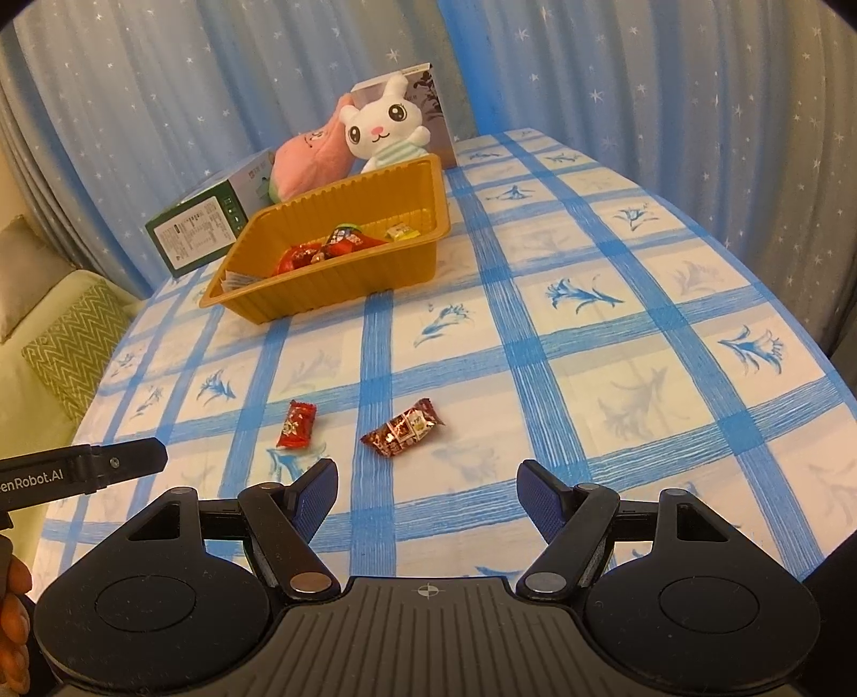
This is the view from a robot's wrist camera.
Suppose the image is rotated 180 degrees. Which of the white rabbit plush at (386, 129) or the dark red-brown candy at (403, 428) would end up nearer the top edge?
The dark red-brown candy.
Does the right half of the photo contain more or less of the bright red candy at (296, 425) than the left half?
Less.
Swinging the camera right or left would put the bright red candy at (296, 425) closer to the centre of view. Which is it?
Left.
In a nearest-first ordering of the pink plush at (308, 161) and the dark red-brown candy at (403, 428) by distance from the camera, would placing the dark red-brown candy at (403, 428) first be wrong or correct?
Correct.
